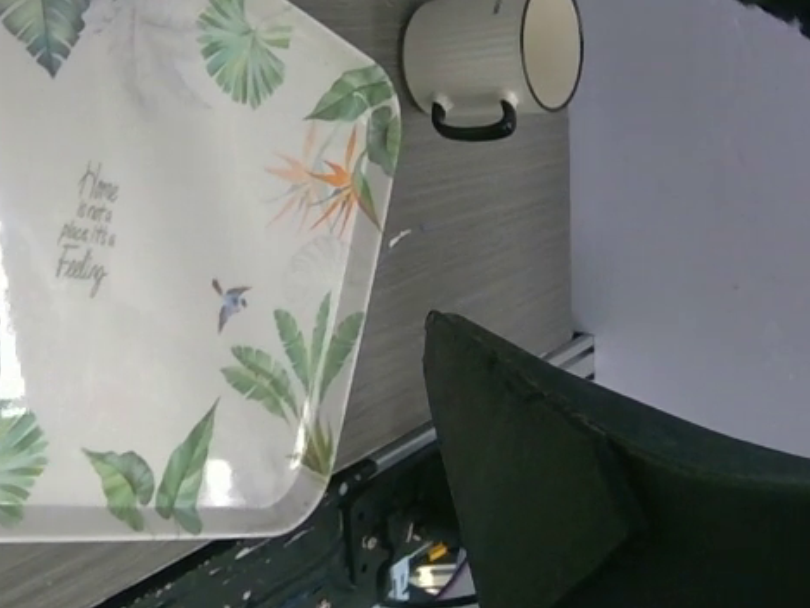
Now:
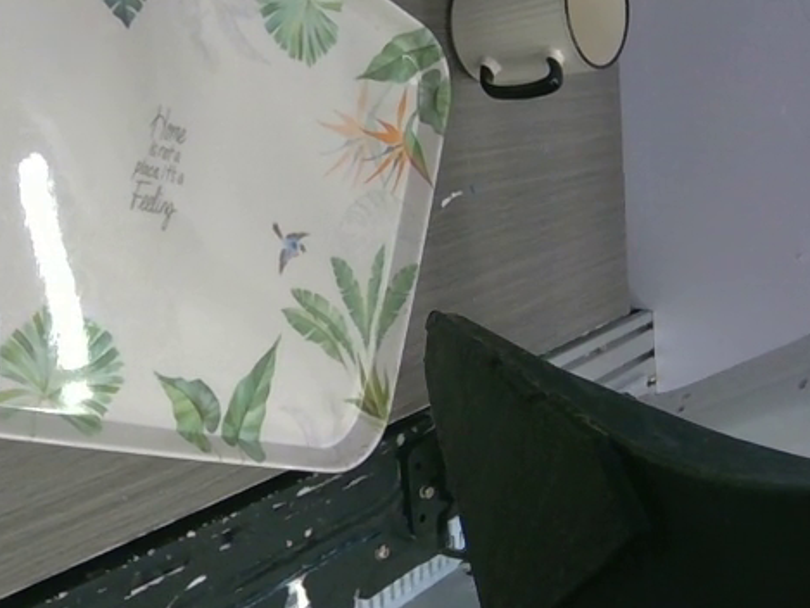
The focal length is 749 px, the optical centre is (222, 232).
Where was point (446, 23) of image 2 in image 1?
[398, 55]
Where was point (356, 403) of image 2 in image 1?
[298, 458]
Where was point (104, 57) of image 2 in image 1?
[26, 111]
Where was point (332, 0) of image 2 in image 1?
[279, 37]
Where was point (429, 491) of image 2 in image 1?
[371, 541]
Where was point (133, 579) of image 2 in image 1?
out of view
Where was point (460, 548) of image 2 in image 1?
[398, 596]
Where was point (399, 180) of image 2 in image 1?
[347, 223]
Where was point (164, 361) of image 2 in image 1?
[93, 436]
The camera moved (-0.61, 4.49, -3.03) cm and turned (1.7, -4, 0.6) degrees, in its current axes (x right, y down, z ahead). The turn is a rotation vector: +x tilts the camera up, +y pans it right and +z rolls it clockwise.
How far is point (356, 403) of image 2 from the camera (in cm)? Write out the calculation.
In image 1: (298, 458)
Lens distortion: small
Without the rotation = (298, 458) rotated by (-1.7, 4, -0.6) degrees = (355, 484)
Shift in y = 484 − 403 = 81 px
Pixels from centre = 484 − 232 = 252 px
Depth = (focal length × move down − pixels from centre × move ahead) ÷ shift = (749 × 4.49 − 252 × (-3.03)) ÷ 81 = (3363.01 − (-763.56)) ÷ 81 = 4126.57 ÷ 81 = 50.9 cm
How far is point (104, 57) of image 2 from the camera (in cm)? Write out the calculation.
In image 1: (26, 111)
Lens distortion: small
Without the rotation = (26, 111) rotated by (-1.7, 4, -0.6) degrees = (81, 137)
Shift in y = 137 − 57 = 80 px
Pixels from centre = 137 − 232 = -95 px
Depth = (focal length × move down − pixels from centre × move ahead) ÷ shift = (749 × 4.49 − (-95) × (-3.03)) ÷ 80 = (3363.01 − 287.85) ÷ 80 = 3075.16 ÷ 80 = 38.4 cm
